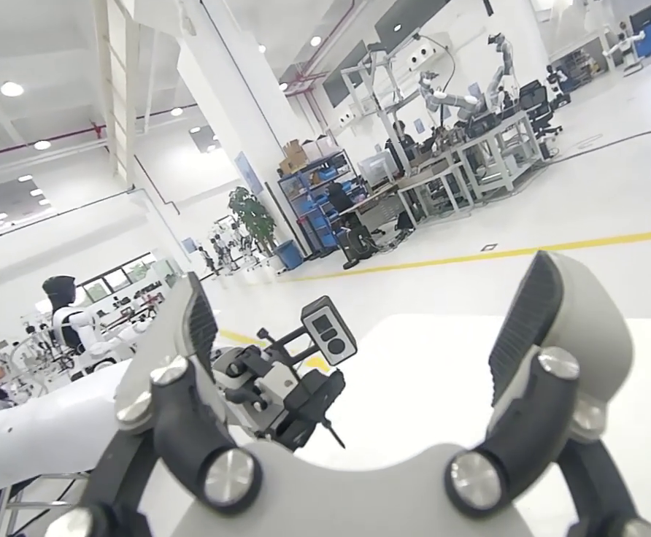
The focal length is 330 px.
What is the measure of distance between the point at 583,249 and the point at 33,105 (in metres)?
8.682

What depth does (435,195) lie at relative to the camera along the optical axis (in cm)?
454.7

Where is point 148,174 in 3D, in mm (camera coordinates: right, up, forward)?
(-3674, 2011, 7157)

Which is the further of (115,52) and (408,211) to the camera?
(115,52)

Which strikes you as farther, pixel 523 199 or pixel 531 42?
pixel 531 42

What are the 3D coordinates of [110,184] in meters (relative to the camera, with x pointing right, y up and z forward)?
(-4.570, 1.840, 7.431)

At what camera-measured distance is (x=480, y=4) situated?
5439 mm

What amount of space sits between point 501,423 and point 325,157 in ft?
17.093

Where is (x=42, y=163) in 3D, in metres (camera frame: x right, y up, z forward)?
(-5.500, 2.116, 6.916)

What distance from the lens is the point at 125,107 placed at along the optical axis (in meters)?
6.243

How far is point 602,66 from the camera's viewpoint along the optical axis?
538.6 cm

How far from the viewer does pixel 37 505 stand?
99.38 inches

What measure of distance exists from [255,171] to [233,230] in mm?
2243

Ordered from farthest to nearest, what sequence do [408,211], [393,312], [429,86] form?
[408,211]
[429,86]
[393,312]

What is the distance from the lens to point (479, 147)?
13.170 ft

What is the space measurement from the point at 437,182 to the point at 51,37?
628.6cm

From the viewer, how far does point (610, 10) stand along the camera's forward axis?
4.988m

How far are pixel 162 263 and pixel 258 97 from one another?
4.151 meters

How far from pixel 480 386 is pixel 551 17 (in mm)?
7866

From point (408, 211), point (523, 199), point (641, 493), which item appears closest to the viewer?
point (641, 493)

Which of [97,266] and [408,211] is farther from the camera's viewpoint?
[97,266]

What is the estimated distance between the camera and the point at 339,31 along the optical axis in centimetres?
674.1

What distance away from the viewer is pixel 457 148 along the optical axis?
3818mm
